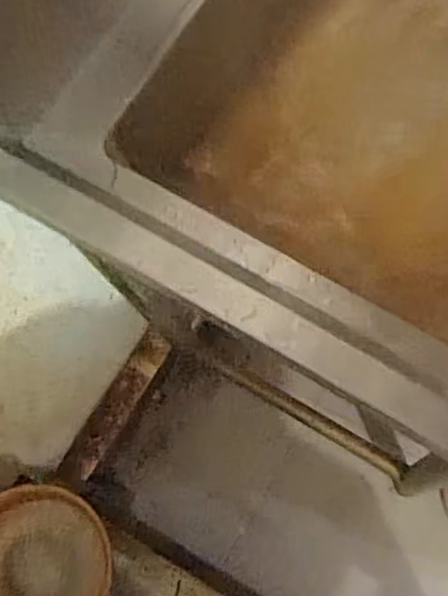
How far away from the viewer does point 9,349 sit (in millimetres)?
839

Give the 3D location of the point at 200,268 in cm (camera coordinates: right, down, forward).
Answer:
(-1.6, -2.2, 52.0)

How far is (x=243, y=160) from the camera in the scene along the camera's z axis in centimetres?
72.4

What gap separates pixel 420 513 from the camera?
3.894 feet

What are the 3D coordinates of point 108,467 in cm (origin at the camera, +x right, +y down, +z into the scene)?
(-21.1, 31.9, 121.0)

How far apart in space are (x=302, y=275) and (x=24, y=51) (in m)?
0.296

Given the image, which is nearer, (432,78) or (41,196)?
(41,196)

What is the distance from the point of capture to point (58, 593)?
31.11 inches

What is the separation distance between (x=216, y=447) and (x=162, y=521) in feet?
0.588

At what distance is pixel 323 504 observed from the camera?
47.69 inches

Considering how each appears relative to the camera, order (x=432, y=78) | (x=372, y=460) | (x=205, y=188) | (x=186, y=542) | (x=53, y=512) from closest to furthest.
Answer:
1. (x=205, y=188)
2. (x=432, y=78)
3. (x=53, y=512)
4. (x=372, y=460)
5. (x=186, y=542)

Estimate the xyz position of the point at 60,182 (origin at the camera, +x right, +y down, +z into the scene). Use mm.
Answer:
(-132, -93, 569)

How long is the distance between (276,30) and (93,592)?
711 mm

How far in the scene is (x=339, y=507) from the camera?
47.50 inches

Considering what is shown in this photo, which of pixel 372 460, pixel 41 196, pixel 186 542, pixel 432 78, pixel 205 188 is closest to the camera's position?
pixel 41 196

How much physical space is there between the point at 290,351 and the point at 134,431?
0.831 metres

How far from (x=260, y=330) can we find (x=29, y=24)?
1.042 feet

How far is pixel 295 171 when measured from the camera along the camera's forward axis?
0.726 metres

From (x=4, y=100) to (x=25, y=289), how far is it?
0.909 ft

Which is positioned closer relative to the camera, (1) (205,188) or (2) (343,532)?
(1) (205,188)

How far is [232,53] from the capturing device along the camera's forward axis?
76.2 cm

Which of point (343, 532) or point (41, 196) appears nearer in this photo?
point (41, 196)

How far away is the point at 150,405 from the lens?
4.187ft
